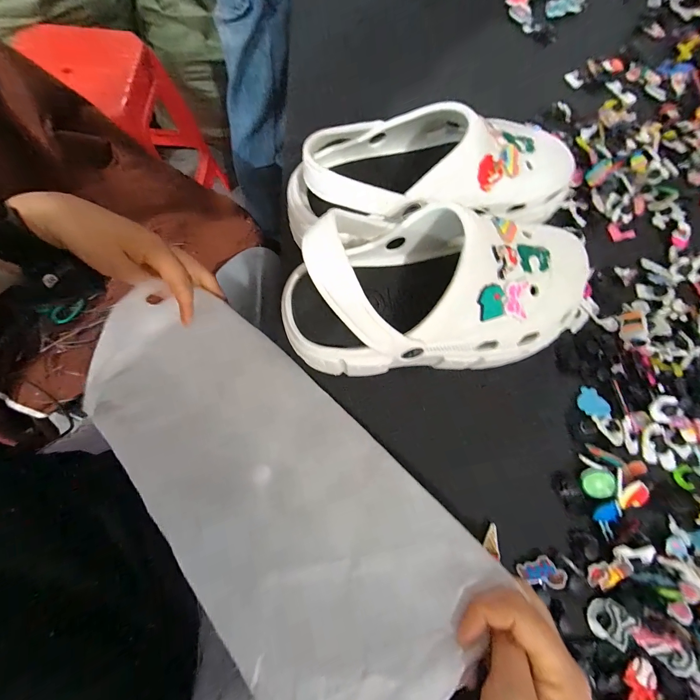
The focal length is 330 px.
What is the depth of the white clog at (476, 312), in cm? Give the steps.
Edge pixels: (282, 294), (590, 277)
Actual size ≈ 22.6 cm
Apparent size = √((590 - 282)² + (294 - 277)²) = 308 px
Depth = focal length · actual size / apparent size = 330 · 22.6 / 308 = 24.2 cm
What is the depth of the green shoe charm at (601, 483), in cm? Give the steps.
Edge pixels: (580, 483), (617, 483)
Actual size ≈ 3.1 cm
Apparent size = 617 - 580 = 37 px
Depth = focal length · actual size / apparent size = 330 · 3.1 / 37 = 27.6 cm
